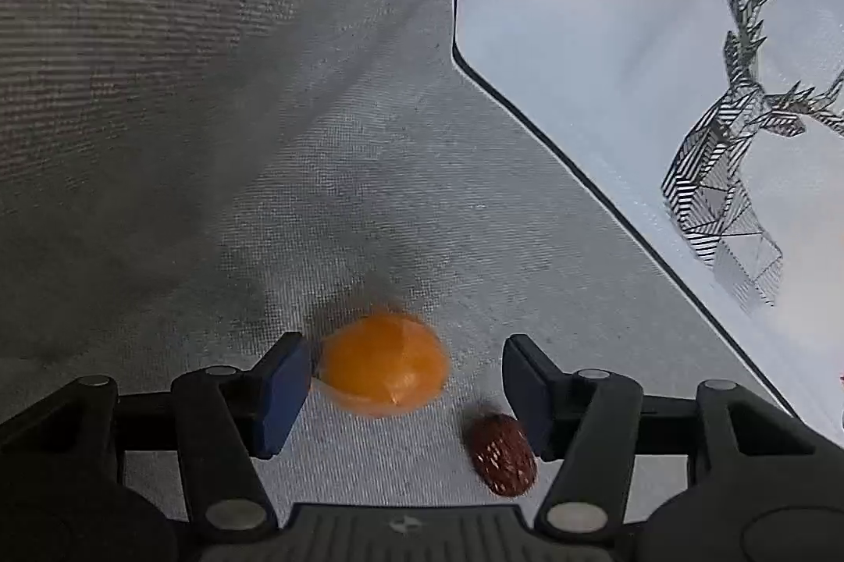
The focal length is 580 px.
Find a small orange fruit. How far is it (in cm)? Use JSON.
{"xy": [386, 365], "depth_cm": 17.7}
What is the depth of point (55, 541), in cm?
4.8
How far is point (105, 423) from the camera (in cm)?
7.6
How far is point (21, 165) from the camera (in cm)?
7.1
